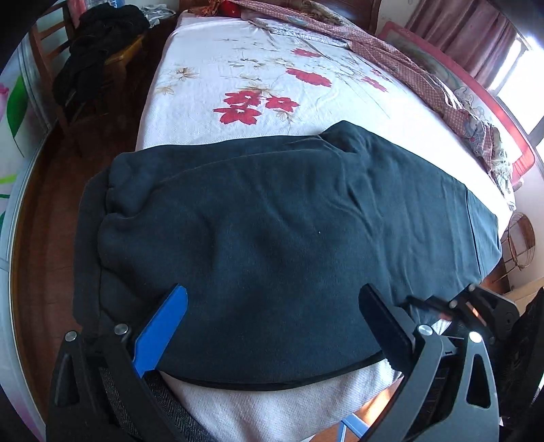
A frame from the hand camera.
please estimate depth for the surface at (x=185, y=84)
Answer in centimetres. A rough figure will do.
The surface at (x=185, y=84) sits about 25 centimetres away.

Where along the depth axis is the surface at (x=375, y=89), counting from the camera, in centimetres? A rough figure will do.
Depth: 44 centimetres.

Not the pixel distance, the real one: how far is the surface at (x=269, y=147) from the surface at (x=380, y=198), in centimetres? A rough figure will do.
I get 13 centimetres.

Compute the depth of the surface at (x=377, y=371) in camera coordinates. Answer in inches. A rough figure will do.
Somewhere near 6 inches.

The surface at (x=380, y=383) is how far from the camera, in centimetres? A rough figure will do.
It's 14 centimetres away.

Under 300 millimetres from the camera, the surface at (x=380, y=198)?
yes

